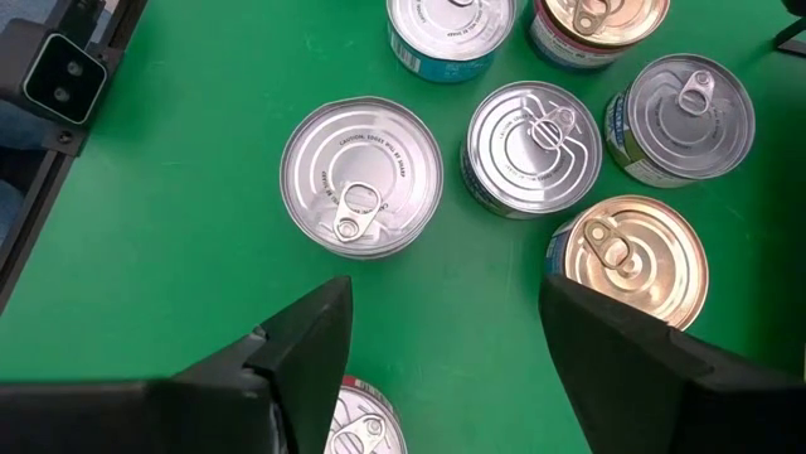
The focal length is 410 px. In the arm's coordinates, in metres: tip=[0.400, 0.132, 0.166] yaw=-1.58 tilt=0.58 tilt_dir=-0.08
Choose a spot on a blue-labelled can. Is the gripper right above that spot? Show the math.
Blue-labelled can: at (448, 33)
Going straight down, the gripper lands at: (406, 306)
Offset right in the image ~ 0.025 m
Offset up in the image ~ 0.172 m
Image right, in the arm's axes = (cos(yaw), sin(yaw)) = (cos(-1.58), sin(-1.58)) = (-0.009, -1.000)
Image up, in the arm's axes = (-sin(yaw), cos(yaw)) = (1.000, -0.009)
Move = offset right * image right + offset up * image up = 0.025 * (-0.009, -1.000) + 0.172 * (1.000, -0.009) = (0.172, -0.027) m
Target = tip + move = (0.400, 0.132) + (0.172, -0.027) = (0.572, 0.105) m
Length of the move = sqrt(0.172**2 + (-0.027)**2) = 0.174 m
Lined up (within 0.02 m)? 0.174 >= 0.02, so no
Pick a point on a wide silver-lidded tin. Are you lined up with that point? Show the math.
Wide silver-lidded tin: at (362, 159)
Going straight down, the gripper lands at: (406, 306)
Offset right in the image ~ -0.028 m
Offset up in the image ~ 0.075 m
Image right, in the arm's axes = (cos(yaw), sin(yaw)) = (cos(-1.58), sin(-1.58)) = (-0.009, -1.000)
Image up, in the arm's axes = (-sin(yaw), cos(yaw)) = (1.000, -0.009)
Move = offset right * image right + offset up * image up = -0.028 * (-0.009, -1.000) + 0.075 * (1.000, -0.009) = (0.075, 0.027) m
Target = tip + move = (0.400, 0.132) + (0.075, 0.027) = (0.475, 0.159) m
Length of the move = sqrt(0.075**2 + 0.027**2) = 0.080 m
Lined up (within 0.02 m)? 0.080 >= 0.02, so no
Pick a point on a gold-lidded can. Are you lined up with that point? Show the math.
Gold-lidded can: at (625, 250)
Going straight down, the gripper lands at: (406, 306)
Offset right in the image ~ 0.127 m
Offset up in the image ~ 0.032 m
Image right, in the arm's axes = (cos(yaw), sin(yaw)) = (cos(-1.58), sin(-1.58)) = (-0.009, -1.000)
Image up, in the arm's axes = (-sin(yaw), cos(yaw)) = (1.000, -0.009)
Move = offset right * image right + offset up * image up = 0.127 * (-0.009, -1.000) + 0.032 * (1.000, -0.009) = (0.031, -0.127) m
Target = tip + move = (0.400, 0.132) + (0.031, -0.127) = (0.431, 0.005) m
Length of the move = sqrt(0.031**2 + (-0.127)**2) = 0.131 m
Lined up (within 0.02 m)? 0.131 >= 0.02, so no
